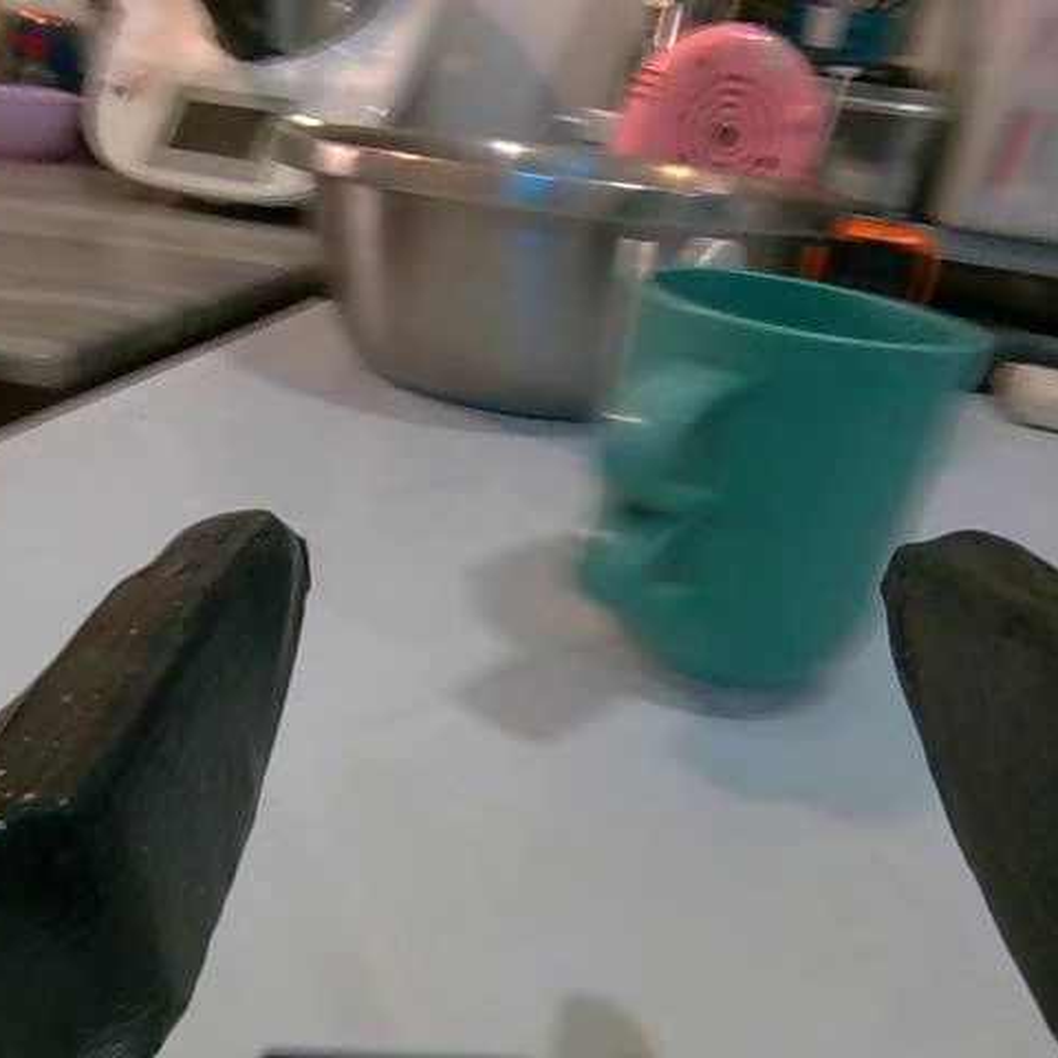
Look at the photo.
- If you measured from the camera, would the mug located at (781, 402) or the white kitchen appliance located at (195, 78) be closer? Answer in a sentence.
- For the mug located at (781, 402) versus the white kitchen appliance located at (195, 78), closer to the camera is the mug.
- The length of the mug located at (781, 402) is what? Answer in a sentence.
- In real life, the mug located at (781, 402) is about 11.4 centimeters long.
